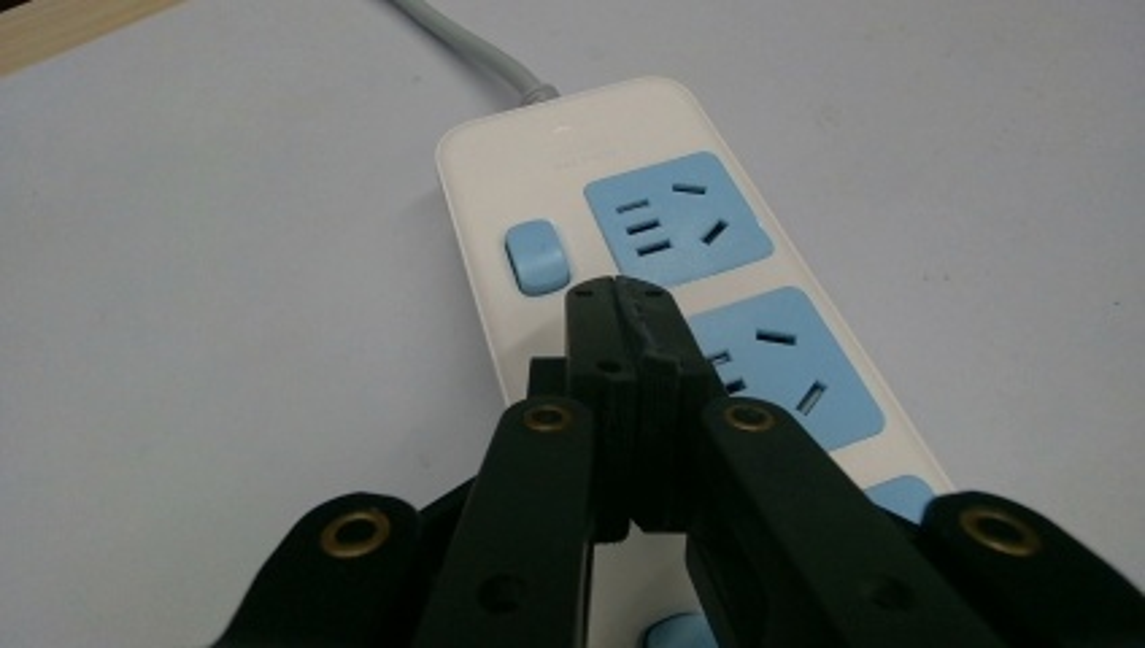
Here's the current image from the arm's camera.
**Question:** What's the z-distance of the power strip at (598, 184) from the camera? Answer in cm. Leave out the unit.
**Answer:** 14.0

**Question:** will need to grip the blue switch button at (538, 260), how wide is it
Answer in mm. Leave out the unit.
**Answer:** 11

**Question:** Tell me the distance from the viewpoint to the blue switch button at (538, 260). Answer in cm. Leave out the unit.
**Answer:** 12.8

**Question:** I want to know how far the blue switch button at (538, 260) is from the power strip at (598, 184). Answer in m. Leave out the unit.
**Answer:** 0.027

